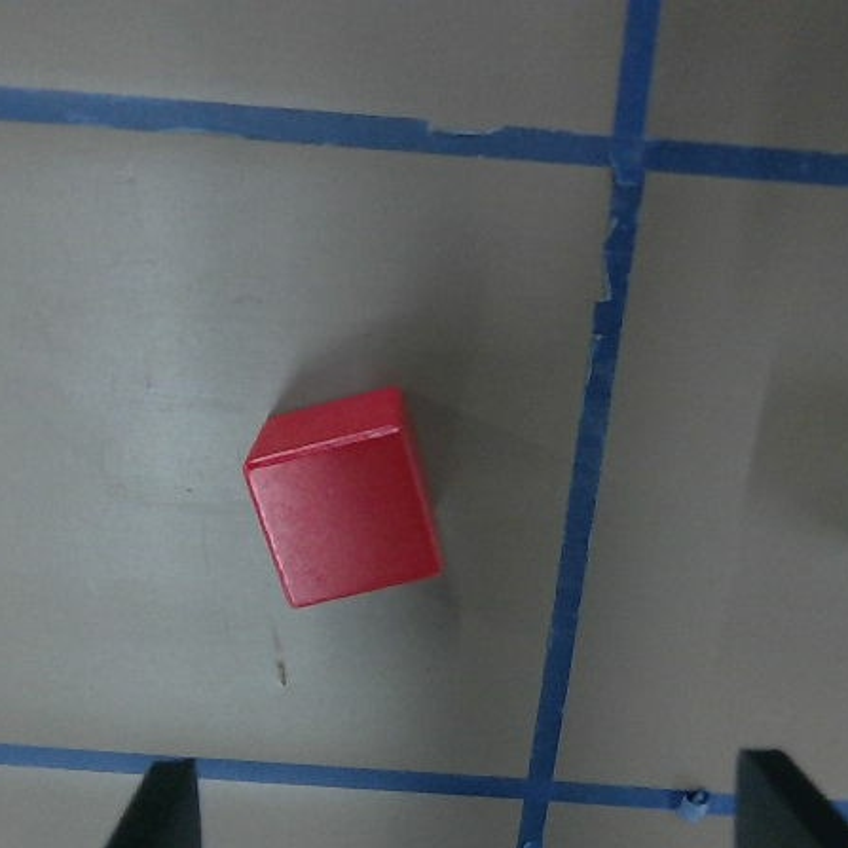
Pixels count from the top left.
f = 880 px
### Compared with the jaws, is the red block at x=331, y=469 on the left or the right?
Left.

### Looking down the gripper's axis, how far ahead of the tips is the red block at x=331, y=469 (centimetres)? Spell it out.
Ten centimetres.

